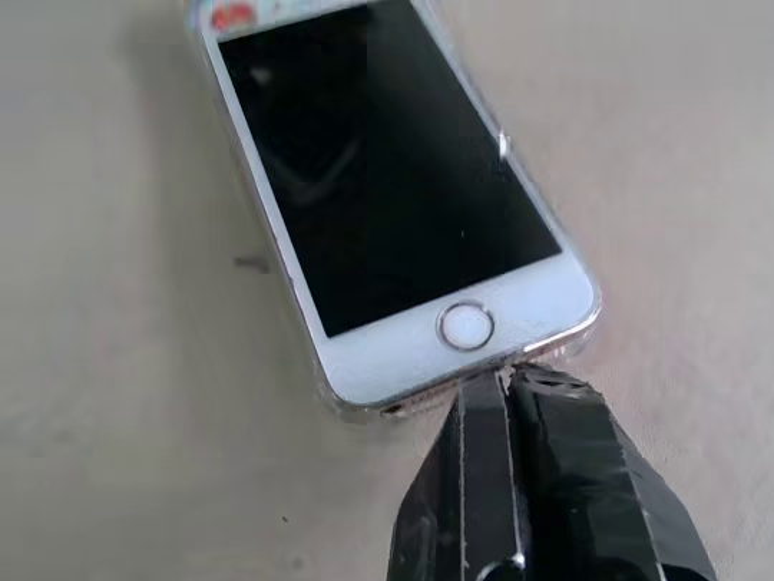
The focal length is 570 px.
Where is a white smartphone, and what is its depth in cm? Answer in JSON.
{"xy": [432, 264], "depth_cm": 11.9}
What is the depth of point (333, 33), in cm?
14.7
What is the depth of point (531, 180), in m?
0.131
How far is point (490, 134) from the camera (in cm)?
13.6
